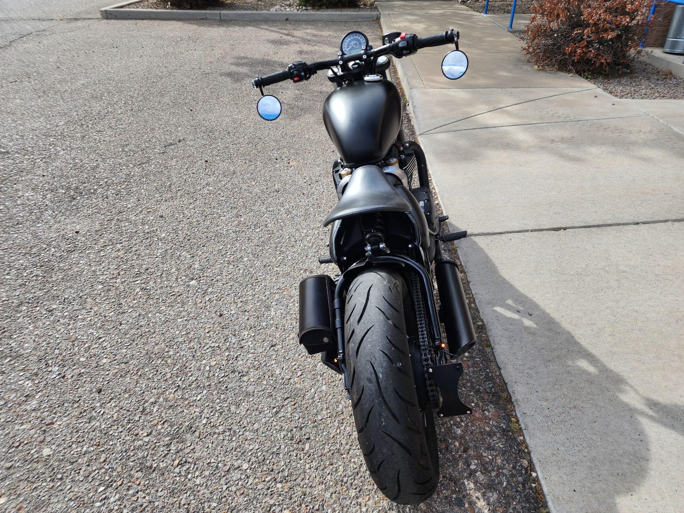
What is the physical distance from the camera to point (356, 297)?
1598mm

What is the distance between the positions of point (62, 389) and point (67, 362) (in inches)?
7.9

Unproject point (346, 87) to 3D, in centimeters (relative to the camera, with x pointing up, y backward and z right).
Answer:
(91, -229, 2)

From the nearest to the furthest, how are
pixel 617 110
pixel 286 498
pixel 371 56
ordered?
pixel 286 498 < pixel 371 56 < pixel 617 110

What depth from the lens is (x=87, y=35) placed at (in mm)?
8930

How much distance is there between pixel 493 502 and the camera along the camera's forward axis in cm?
179

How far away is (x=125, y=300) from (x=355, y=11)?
10318 millimetres

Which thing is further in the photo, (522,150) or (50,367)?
(522,150)

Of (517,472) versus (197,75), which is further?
(197,75)

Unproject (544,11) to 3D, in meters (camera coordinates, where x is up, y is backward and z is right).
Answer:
(3.61, -6.25, 2.98)

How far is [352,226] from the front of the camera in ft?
6.31

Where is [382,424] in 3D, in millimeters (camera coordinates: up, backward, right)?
(-569, -1435, 135)

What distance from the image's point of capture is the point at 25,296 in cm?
297

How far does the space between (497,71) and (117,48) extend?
6949 mm

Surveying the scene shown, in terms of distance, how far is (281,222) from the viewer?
12.0 ft

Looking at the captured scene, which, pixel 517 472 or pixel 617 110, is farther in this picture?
pixel 617 110

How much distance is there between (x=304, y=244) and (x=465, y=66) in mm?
1727

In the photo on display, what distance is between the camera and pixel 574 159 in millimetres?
3994

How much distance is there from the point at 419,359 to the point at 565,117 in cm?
425

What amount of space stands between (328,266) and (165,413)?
1454 mm

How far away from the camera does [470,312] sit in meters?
2.48

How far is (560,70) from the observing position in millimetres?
6199

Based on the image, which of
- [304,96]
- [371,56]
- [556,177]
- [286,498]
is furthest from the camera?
[304,96]
